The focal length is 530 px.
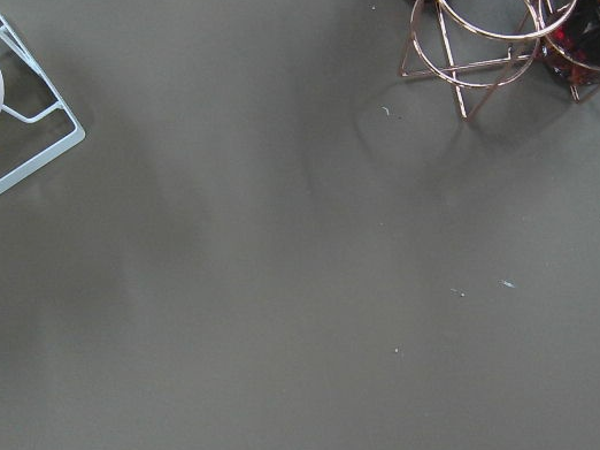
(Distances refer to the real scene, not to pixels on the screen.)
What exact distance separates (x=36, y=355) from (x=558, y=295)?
1.218 ft

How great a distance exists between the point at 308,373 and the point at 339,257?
3.33 inches

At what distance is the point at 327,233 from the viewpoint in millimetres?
390

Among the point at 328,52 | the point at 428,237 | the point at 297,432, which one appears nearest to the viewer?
the point at 297,432

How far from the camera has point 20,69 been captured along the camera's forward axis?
0.421m

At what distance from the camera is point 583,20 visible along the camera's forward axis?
0.340 m

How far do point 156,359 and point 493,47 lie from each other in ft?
1.133

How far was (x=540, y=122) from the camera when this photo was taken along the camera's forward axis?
0.404 meters

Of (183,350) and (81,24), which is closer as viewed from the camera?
(183,350)

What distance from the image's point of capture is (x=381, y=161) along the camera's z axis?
40.1cm

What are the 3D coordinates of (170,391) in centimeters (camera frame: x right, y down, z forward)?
(-8.9, 11.5, 37.0)

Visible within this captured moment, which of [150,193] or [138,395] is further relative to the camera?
[150,193]

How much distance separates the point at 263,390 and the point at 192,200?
0.146m

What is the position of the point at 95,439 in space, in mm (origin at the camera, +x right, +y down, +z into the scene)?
(-138, 145, 365)

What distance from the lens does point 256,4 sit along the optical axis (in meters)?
0.429

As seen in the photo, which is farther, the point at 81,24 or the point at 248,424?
the point at 81,24

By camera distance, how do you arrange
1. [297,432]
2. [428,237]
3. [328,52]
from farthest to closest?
[328,52], [428,237], [297,432]

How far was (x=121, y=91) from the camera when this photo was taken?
16.41 inches

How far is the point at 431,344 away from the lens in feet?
1.221

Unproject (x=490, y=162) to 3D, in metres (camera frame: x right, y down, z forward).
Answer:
(0.143, -0.047, 0.398)

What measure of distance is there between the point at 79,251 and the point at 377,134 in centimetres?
23.5

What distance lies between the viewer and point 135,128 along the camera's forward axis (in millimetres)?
410

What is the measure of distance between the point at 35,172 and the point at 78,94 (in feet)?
0.220
